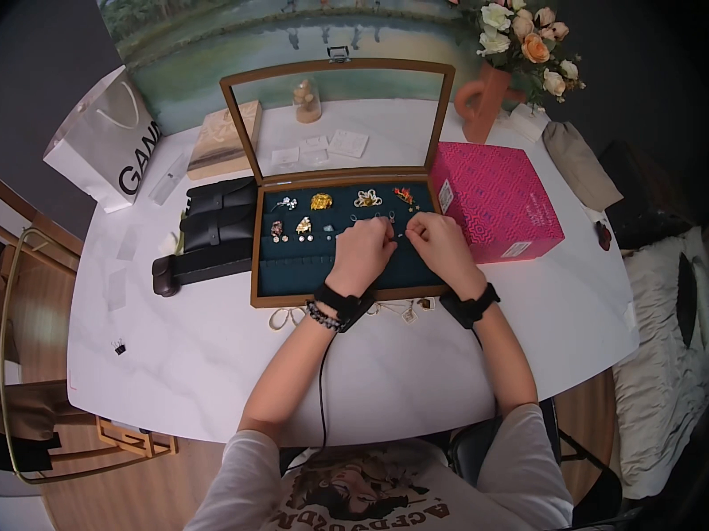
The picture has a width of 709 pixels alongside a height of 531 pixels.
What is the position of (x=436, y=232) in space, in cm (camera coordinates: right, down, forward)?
(11.7, -4.8, 37.6)

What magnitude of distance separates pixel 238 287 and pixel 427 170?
1.426 ft

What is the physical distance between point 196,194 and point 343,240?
366mm

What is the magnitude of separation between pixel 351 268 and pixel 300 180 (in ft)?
0.867

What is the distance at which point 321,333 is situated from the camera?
1.097ft

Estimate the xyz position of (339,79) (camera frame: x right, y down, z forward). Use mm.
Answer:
(-26, -475, 576)

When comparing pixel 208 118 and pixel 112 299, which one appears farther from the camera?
pixel 208 118

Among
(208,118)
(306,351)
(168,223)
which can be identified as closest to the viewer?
(306,351)

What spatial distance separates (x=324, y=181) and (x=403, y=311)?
292 mm

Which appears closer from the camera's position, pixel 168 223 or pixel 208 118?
pixel 168 223

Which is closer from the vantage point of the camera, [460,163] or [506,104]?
[460,163]

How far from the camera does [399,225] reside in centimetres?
50.4

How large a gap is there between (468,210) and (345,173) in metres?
0.251

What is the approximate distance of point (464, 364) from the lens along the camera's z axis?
16.48 inches

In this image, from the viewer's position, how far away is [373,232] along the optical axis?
375mm

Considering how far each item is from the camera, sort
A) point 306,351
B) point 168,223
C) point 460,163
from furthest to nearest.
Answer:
point 168,223 > point 460,163 > point 306,351

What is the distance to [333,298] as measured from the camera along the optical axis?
34.3 cm

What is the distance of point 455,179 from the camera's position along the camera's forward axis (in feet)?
1.422

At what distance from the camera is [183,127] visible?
66.0 centimetres

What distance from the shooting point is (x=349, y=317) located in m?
0.357

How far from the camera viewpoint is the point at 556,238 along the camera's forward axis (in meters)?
0.400

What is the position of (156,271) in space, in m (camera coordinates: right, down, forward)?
(-0.390, 0.007, 0.435)

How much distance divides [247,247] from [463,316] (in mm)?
390
